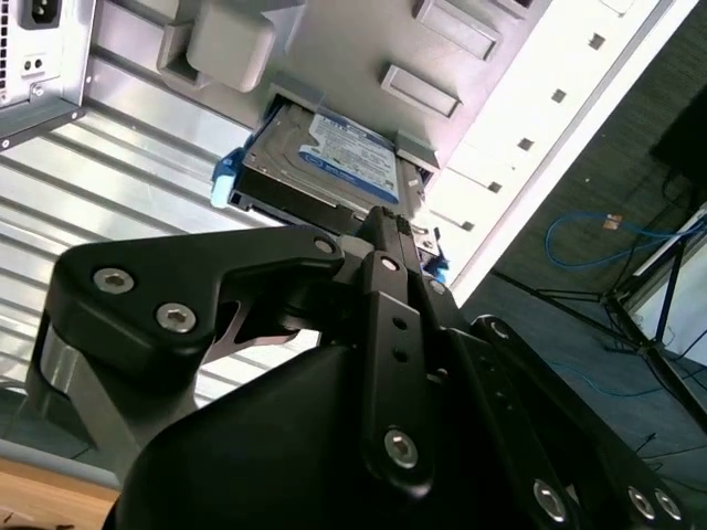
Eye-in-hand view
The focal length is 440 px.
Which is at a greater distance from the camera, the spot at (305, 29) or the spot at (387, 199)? the spot at (305, 29)
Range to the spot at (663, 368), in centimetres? 102.1 cm
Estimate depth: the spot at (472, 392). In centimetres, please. 8.4 cm
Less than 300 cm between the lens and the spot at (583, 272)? yes
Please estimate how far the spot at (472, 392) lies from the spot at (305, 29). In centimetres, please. 28.1 cm
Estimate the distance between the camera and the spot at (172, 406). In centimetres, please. 7.3 cm
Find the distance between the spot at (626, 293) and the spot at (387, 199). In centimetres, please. 134.0 cm
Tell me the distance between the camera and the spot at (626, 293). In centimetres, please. 129.5 cm
